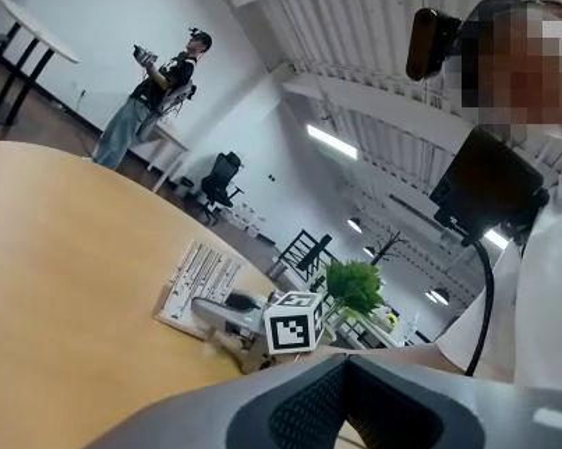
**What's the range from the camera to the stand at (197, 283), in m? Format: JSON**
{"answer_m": 0.33}

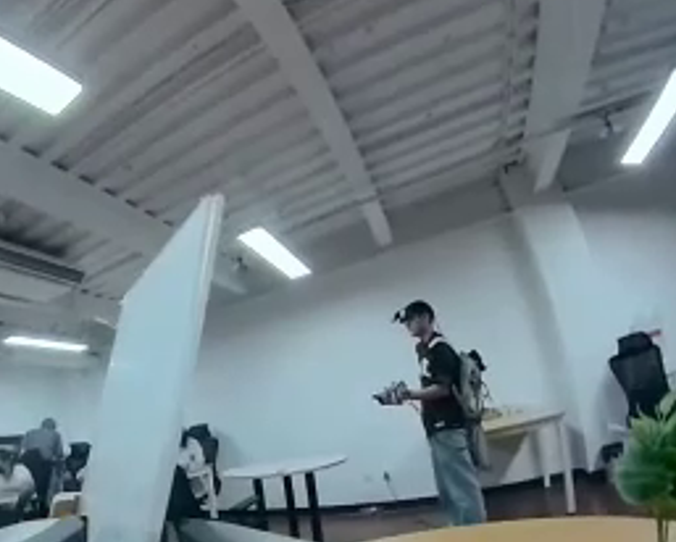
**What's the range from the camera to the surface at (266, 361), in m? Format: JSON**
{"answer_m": 4.67}

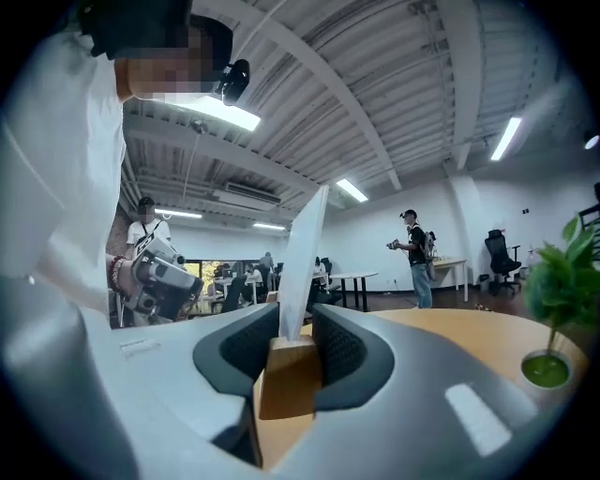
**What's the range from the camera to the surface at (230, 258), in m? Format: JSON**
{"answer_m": 4.97}

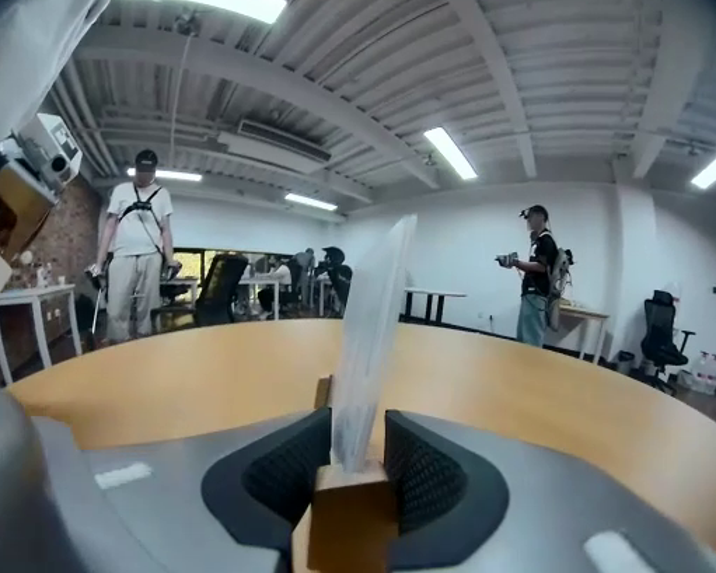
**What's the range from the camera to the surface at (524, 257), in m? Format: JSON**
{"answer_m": 2.83}

